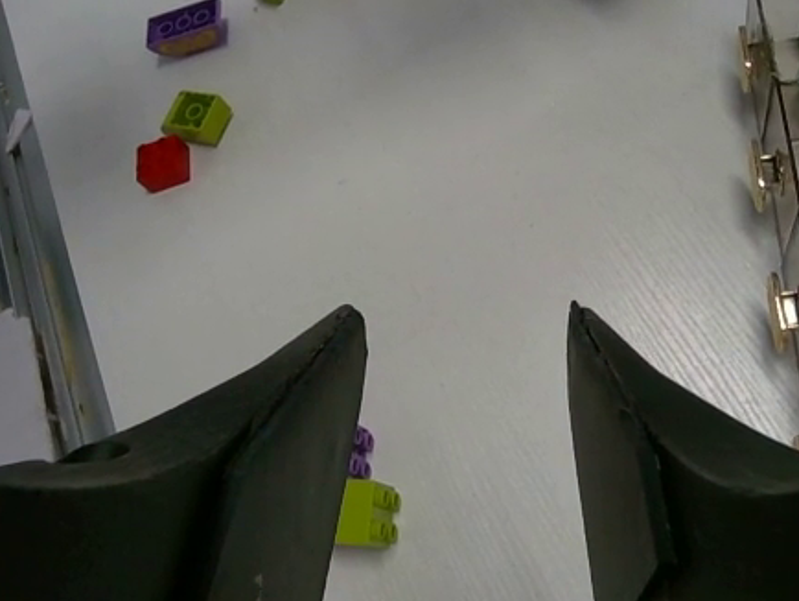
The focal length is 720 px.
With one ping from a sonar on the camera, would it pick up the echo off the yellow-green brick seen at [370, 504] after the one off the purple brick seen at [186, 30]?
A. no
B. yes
A. no
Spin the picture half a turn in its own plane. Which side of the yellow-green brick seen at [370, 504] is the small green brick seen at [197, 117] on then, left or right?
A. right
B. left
A. right
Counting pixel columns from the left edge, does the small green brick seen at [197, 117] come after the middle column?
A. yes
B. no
B. no
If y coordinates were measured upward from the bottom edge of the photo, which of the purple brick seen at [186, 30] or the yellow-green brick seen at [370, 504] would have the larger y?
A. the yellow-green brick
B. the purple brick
B. the purple brick
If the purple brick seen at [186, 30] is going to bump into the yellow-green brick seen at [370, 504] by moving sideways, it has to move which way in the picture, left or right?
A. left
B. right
B. right
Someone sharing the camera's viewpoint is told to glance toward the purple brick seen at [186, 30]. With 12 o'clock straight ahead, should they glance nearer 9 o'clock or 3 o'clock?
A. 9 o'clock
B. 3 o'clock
A. 9 o'clock
